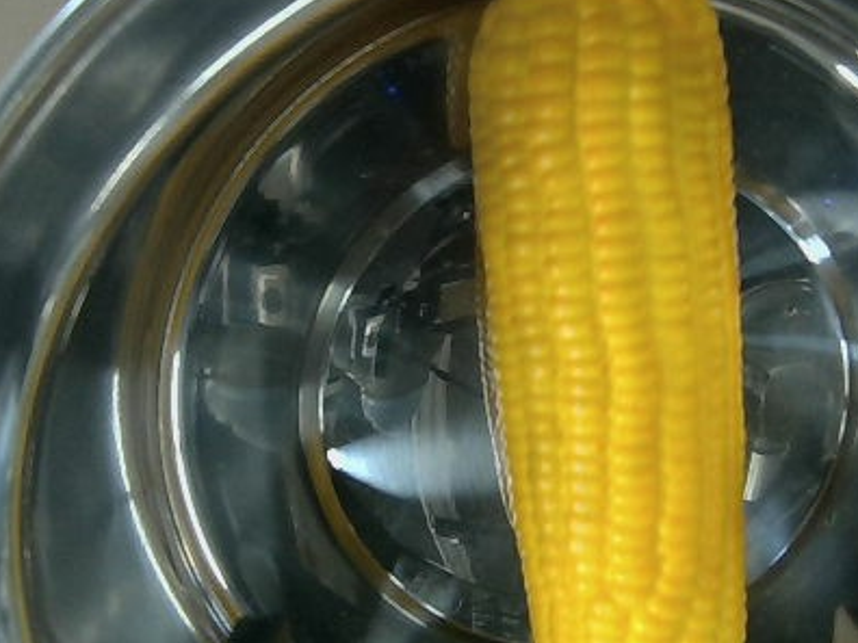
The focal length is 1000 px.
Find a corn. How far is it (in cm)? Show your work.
Location: (599, 120)
Endpoints: (492, 390), (739, 374)
Apparent span = sqrt((739 - 492)**2 + (390 - 374)**2) = 248 px
Physical span ~ 4.6 cm
Distance = focal length * physical span / apparent span = 1000 * 4.6 / 248 = 18.5 cm
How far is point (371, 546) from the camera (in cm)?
24.1
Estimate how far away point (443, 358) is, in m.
0.236
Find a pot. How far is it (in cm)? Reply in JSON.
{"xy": [172, 410], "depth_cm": 20.2}
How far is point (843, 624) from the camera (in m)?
0.144
